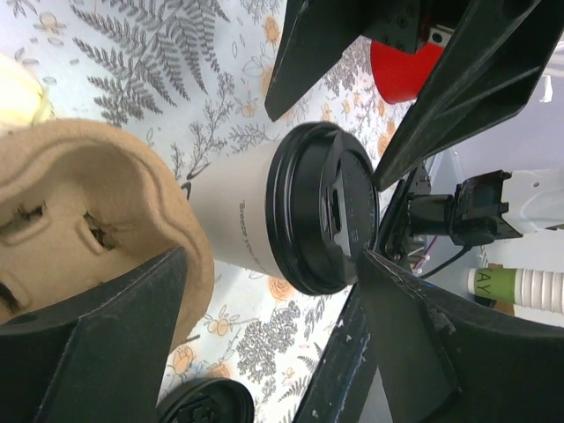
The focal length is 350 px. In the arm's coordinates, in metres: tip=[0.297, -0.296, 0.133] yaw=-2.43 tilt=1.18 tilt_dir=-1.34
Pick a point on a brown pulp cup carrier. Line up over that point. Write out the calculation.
Brown pulp cup carrier: at (92, 204)
Spot straight below the gripper: (145, 251)
Error right in the image ≈ -0.049 m
Error up in the image ≈ 0.023 m
Image right, in the arm's axes = (cos(yaw), sin(yaw)) = (cos(-2.43), sin(-2.43)) = (-0.757, -0.653)
Image up, in the arm's axes = (-sin(yaw), cos(yaw)) = (0.653, -0.757)
Move = error right * image right + error up * image up = -0.049 * (-0.757, -0.653) + 0.023 * (0.653, -0.757) = (0.052, 0.015) m
Goal = tip + move = (0.297, -0.296) + (0.052, 0.015) = (0.349, -0.281) m
Length of the move = sqrt(0.052^2 + 0.015^2) = 0.054 m
Already lined up (within 0.02 m)? 0.054 >= 0.02, so no
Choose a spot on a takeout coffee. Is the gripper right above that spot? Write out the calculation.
Takeout coffee: at (285, 209)
Spot straight below the gripper: (145, 251)
Error right in the image ≈ 0.006 m
Error up in the image ≈ 0.021 m
Image right, in the arm's axes = (cos(yaw), sin(yaw)) = (cos(-2.43), sin(-2.43)) = (-0.757, -0.653)
Image up, in the arm's axes = (-sin(yaw), cos(yaw)) = (0.653, -0.757)
Move = error right * image right + error up * image up = 0.006 * (-0.757, -0.653) + 0.021 * (0.653, -0.757) = (0.009, -0.020) m
Goal = tip + move = (0.297, -0.296) + (0.009, -0.020) = (0.306, -0.316) m
Length of the move = sqrt(0.009^2 + (-0.020)^2) = 0.022 m
Lined up (within 0.02 m)? 0.022 >= 0.02, so no
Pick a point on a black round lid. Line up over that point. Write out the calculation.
Black round lid: at (322, 196)
Spot straight below the gripper: (145, 251)
Error right in the image ≈ 0.014 m
Error up in the image ≈ 0.027 m
Image right, in the arm's axes = (cos(yaw), sin(yaw)) = (cos(-2.43), sin(-2.43)) = (-0.757, -0.653)
Image up, in the arm's axes = (-sin(yaw), cos(yaw)) = (0.653, -0.757)
Move = error right * image right + error up * image up = 0.014 * (-0.757, -0.653) + 0.027 * (0.653, -0.757) = (0.007, -0.030) m
Goal = tip + move = (0.297, -0.296) + (0.007, -0.030) = (0.304, -0.326) m
Length of the move = sqrt(0.007^2 + (-0.030)^2) = 0.031 m
Already lined up (within 0.02 m)? 0.031 >= 0.02, so no
